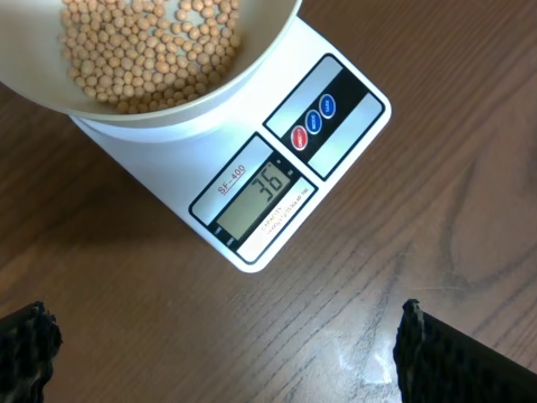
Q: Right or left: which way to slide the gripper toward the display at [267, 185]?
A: right
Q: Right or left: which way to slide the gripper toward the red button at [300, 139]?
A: right
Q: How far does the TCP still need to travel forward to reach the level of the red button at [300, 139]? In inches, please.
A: 6.5 in
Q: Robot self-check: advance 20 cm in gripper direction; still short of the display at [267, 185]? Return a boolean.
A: false
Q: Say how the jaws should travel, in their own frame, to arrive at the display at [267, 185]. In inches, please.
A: 1.0 in to the right, 0.9 in down, 5.8 in forward
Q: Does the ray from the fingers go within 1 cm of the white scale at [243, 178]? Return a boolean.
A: false
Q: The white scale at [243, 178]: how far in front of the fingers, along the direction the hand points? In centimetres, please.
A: 14.9 cm
